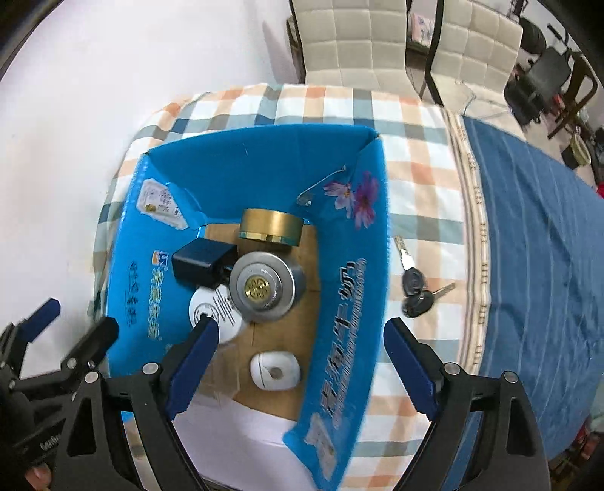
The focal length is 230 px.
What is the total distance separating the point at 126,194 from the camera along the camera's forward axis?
0.823ft

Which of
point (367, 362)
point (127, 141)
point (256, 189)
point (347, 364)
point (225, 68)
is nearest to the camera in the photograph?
point (367, 362)

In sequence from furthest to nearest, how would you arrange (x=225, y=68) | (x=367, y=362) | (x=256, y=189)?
(x=225, y=68) > (x=256, y=189) > (x=367, y=362)

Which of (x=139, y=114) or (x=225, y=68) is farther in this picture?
(x=225, y=68)

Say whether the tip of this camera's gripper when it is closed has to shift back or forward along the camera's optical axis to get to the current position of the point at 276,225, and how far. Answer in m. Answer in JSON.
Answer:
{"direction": "forward", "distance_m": 0.066}

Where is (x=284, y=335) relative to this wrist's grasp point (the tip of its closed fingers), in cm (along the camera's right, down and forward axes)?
(-1.7, 4.7, 11.2)

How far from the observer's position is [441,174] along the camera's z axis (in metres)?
0.240

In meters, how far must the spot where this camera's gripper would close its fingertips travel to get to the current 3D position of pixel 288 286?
0.069

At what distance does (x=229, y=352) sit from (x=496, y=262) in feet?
1.134

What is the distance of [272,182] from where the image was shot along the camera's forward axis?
0.212 m

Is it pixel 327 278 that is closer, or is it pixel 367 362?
pixel 367 362

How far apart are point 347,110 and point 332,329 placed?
281 millimetres

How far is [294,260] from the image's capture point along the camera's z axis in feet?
0.774

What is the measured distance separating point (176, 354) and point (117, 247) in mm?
176

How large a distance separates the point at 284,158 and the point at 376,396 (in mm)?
261

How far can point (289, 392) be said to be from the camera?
228 mm

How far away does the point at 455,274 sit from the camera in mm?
223

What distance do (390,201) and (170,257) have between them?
0.258 metres

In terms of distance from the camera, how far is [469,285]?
0.715 feet

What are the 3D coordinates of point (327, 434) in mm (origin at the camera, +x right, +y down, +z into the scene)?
(24, 155, 161)

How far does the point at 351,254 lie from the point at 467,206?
0.600ft

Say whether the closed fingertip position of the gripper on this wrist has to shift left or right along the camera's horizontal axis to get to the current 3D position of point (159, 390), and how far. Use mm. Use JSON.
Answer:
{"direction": "left", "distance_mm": 49}

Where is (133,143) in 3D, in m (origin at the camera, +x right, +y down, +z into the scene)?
(-0.260, -0.179, 0.262)

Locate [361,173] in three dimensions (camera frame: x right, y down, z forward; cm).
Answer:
(4.7, -6.4, 16.6)

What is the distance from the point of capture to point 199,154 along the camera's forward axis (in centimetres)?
19.0

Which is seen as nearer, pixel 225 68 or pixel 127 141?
pixel 127 141

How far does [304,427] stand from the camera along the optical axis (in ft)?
0.679
